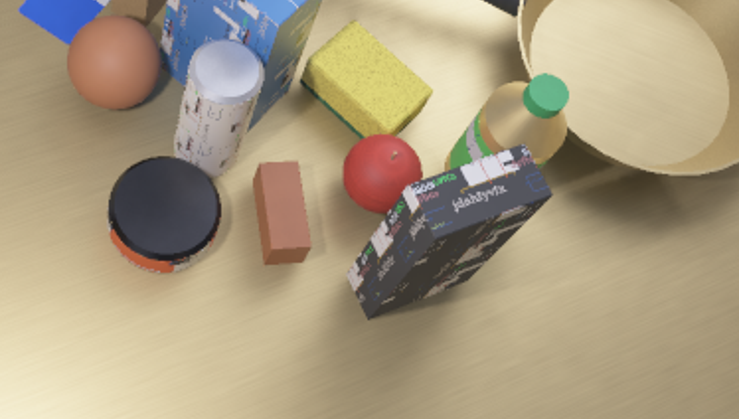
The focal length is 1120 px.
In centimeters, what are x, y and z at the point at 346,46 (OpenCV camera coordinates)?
(-1.8, -13.4, 91.2)

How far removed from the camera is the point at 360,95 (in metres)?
0.897

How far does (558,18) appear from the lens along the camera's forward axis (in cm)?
101.9

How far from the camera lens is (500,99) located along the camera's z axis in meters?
0.840

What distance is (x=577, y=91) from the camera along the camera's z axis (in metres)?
0.993

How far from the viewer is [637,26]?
103.6cm

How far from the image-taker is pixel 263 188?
2.790ft

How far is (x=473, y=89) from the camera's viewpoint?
0.973 metres

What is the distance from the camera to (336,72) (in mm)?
900

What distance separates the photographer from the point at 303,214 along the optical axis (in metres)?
0.851
